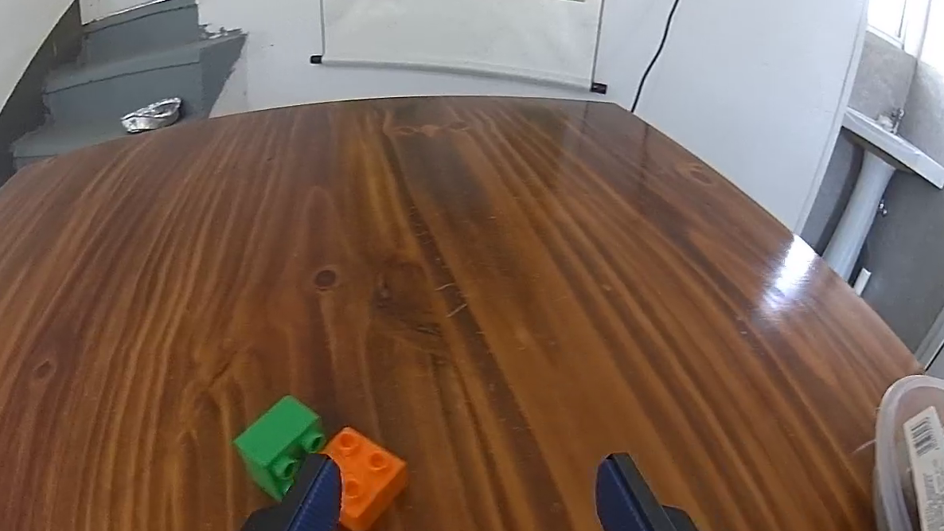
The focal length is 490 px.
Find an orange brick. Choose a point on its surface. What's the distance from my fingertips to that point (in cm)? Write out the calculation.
Where the fingertips would meet: pixel (463, 463), depth ≈ 13.1 cm
Orange brick: pixel (373, 478), depth ≈ 18.4 cm
Forward = object depth - fingertip depth = 18.4 - 13.1 = 5.3 cm
Right of the fingertips ≈ -3.5 cm
Down from the fingertips ≈ 2.1 cm
Total distance = √(forward² + right² + down²) = √(5.3² + (-3.5)² + 2.1²) = 6.7 cm
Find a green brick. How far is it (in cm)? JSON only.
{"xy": [284, 435], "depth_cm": 18.1}
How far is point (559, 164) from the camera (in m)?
0.479
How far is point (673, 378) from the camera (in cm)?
26.2
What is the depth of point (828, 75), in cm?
83.4
